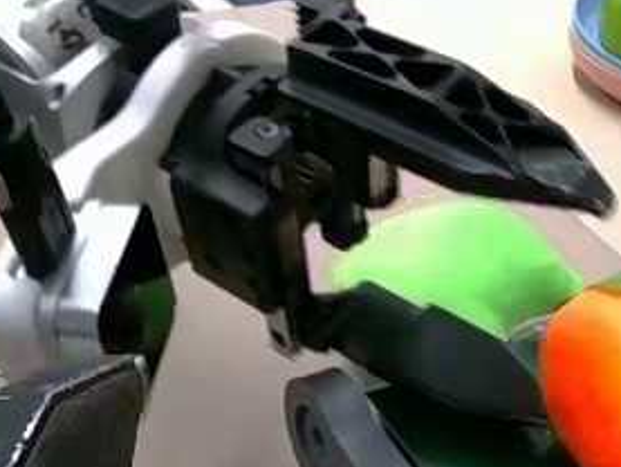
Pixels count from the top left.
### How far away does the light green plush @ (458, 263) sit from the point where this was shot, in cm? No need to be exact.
Roughly 35 cm.

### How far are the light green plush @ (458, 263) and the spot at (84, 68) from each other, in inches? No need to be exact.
Roughly 7 in.

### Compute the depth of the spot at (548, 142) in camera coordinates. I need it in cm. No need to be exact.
Roughly 18 cm.

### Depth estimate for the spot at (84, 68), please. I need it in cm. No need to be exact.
Roughly 24 cm.

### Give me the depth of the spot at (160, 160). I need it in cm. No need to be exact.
Roughly 22 cm.

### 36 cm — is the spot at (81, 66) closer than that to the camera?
Yes.

